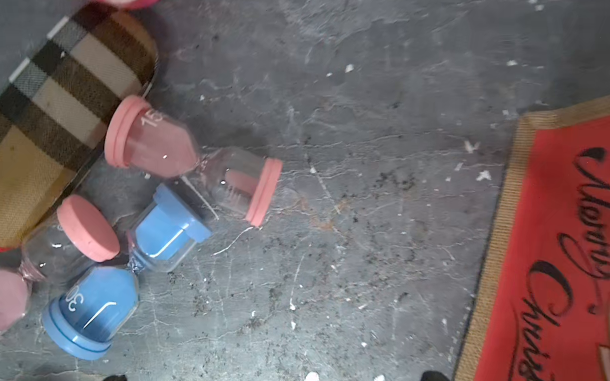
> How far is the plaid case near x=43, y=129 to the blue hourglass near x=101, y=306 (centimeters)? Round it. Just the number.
10
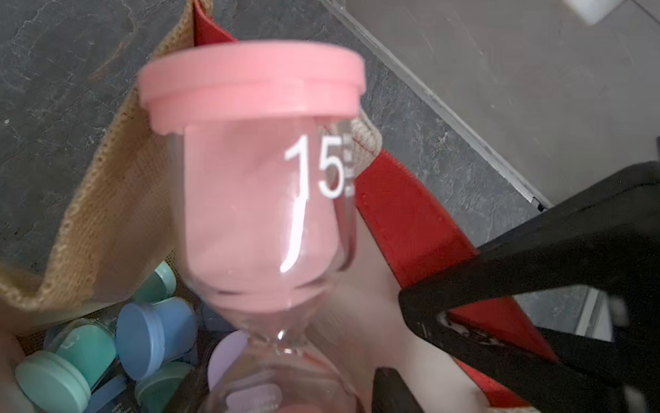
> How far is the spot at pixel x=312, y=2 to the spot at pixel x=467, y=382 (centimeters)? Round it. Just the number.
46
